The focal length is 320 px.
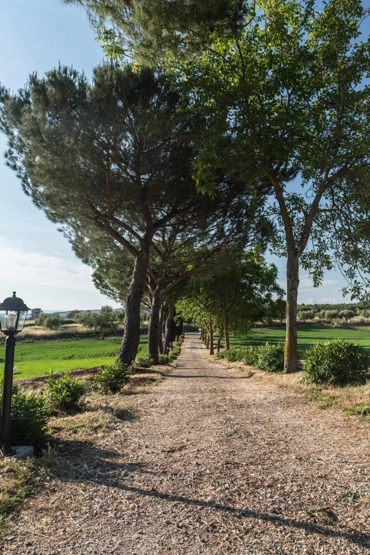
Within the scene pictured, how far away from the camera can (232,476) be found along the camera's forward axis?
304 centimetres

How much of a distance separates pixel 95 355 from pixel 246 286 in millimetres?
24815

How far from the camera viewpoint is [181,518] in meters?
2.37

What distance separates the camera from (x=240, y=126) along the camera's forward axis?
921 centimetres

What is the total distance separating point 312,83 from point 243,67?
6.54 ft

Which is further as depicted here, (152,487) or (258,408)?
(258,408)

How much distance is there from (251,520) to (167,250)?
47.9ft

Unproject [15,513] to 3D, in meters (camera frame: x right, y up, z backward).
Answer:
(-1.28, -1.78, -2.40)

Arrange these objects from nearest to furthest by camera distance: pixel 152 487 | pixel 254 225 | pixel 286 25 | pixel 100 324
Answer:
pixel 152 487 < pixel 286 25 < pixel 254 225 < pixel 100 324

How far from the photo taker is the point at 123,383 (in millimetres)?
8297

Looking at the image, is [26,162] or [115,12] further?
[26,162]

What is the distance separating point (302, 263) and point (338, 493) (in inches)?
322

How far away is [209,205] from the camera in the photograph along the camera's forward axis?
12719 millimetres

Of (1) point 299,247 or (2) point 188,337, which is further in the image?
(2) point 188,337

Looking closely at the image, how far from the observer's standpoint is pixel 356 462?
339 centimetres

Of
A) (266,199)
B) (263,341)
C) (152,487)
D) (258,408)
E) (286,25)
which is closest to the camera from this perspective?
(152,487)

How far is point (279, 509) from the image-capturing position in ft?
8.10

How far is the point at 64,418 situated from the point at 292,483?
3.66 metres

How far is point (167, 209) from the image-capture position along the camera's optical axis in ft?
42.5

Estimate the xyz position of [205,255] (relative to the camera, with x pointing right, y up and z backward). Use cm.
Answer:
(103, 112, -1592)

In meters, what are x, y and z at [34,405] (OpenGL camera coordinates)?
(-1.86, -1.58, -3.94)

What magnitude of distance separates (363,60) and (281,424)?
29.6 ft

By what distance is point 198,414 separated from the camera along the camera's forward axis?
560 cm
